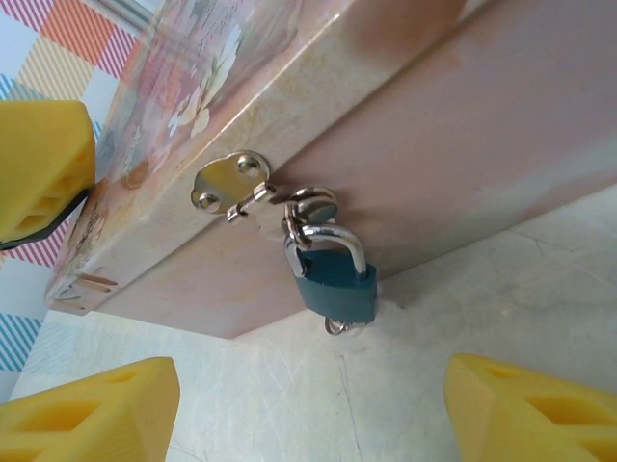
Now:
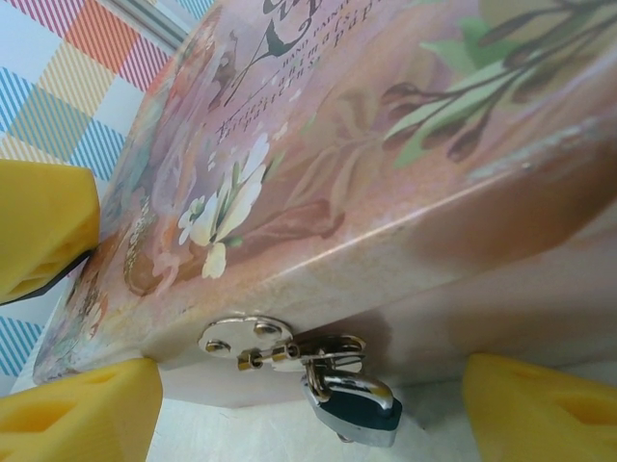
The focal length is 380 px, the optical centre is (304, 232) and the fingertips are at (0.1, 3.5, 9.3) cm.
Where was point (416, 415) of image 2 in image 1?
[395, 298]
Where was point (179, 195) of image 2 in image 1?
[167, 108]
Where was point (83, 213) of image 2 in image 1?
[79, 141]
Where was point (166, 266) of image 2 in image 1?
[159, 156]
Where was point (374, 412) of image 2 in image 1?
[351, 275]
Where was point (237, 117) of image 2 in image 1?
[213, 29]
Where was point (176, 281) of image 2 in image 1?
[170, 155]
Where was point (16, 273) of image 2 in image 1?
[20, 207]
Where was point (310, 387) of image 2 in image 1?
[293, 242]
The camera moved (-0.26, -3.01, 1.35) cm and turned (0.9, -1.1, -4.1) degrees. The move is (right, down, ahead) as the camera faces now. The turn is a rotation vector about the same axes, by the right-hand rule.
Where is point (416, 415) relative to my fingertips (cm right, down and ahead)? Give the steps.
Match in image 1: (395, 298)
Lens distortion: small
With the camera's turn undone = (395, 298) rotated by (-0.9, 1.1, 4.1) degrees = (398, 311)
Parallax in y = 311 − 415 = -104 px
Pixels from centre = 311 − 232 = 79 px
Depth = (focal length × move down − pixels from centre × move ahead) ÷ parallax = (380 × (-3.01) − 79 × 1.35) ÷ (-104) = (-1143.8 − 106.65) ÷ (-104) = -1250.45 ÷ (-104) = 12.0 cm
Right of the camera = (x − centre x) × depth ÷ focal length = (416 − 304) × 12.0 ÷ 380 = 3.5 cm
Down from the camera = (y − centre y) × depth ÷ focal length = (415 − 232) × 12.0 ÷ 380 = 5.8 cm
From the fingertips = (right, down, depth) − fingertips = (3.5, 5.8, 12.0) − (0.1, 3.5, 9.3) = (3.4, 2.3, 2.7) cm
Between the fingers? no
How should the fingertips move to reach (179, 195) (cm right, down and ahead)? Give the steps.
Match in image 1: (167, 108)
Lens distortion: small
With the camera's turn undone = (167, 108) rotated by (-0.9, 1.1, 4.1) degrees = (185, 106)
Parallax in y = 106 − 195 = -89 px
Pixels from centre = 106 − 232 = -126 px
Depth = (focal length × move down − pixels from centre × move ahead) ÷ parallax = (380 × (-3.01) − (-126) × 1.35) ÷ (-89) = (-1143.8 − (-170.1)) ÷ (-89) = -973.7 ÷ (-89) = 10.9 cm
Right of the camera = (x − centre x) × depth ÷ focal length = (179 − 304) × 10.9 ÷ 380 = -3.6 cm
Down from the camera = (y − centre y) × depth ÷ focal length = (195 − 232) × 10.9 ÷ 380 = -1.1 cm
From the fingertips = (right, down, depth) − fingertips = (-3.6, -1.1, 10.9) − (0.1, 3.5, 9.3) = (-3.7, -4.6, 1.6) cm
Between the fingers? no
